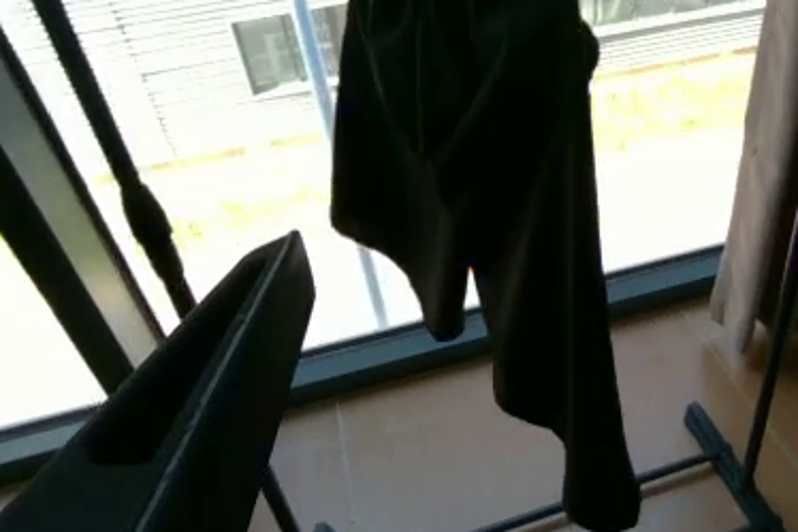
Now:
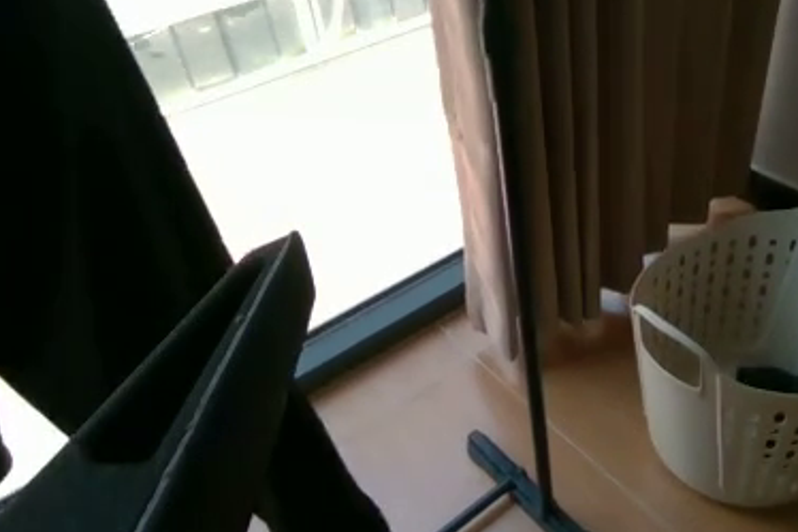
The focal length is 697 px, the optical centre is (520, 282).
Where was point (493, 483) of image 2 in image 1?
[701, 450]
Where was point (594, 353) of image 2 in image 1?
out of view
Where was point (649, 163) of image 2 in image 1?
out of view
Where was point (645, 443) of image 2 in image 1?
out of view
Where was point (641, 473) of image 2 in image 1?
out of view
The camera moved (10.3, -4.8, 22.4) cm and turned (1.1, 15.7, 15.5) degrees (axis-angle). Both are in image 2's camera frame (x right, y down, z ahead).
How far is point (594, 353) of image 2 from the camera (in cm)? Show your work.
In image 1: out of view, so can't triangulate
Depth by eye: about 146.8 cm
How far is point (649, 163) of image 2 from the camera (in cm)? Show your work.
In image 1: out of view, so can't triangulate
Depth by eye: about 132.4 cm
